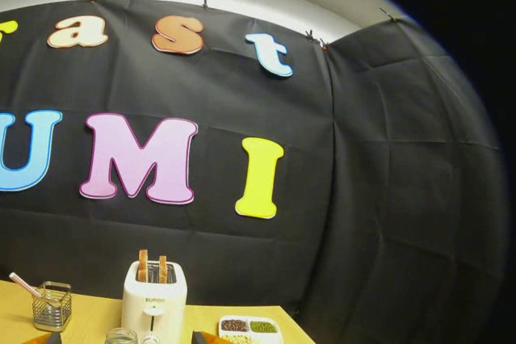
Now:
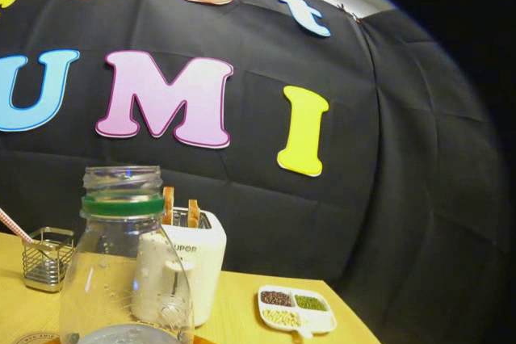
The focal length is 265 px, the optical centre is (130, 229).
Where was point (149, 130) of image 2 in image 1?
[125, 191]
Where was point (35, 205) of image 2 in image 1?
[29, 257]
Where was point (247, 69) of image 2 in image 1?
[210, 125]
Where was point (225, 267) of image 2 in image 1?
[191, 305]
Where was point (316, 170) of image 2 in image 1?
[270, 213]
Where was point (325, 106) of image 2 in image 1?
[280, 152]
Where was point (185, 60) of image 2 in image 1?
[155, 121]
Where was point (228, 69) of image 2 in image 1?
[193, 128]
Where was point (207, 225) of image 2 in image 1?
[173, 279]
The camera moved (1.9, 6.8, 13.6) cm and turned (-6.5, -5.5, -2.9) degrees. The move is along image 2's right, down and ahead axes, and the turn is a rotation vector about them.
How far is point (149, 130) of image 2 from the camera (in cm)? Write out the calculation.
In image 1: (125, 191)
Lens distortion: too large to triangulate
Depth ≈ 62.3 cm
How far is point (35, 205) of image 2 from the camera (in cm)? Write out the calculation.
In image 1: (29, 257)
Lens distortion: too large to triangulate
Depth ≈ 71.5 cm
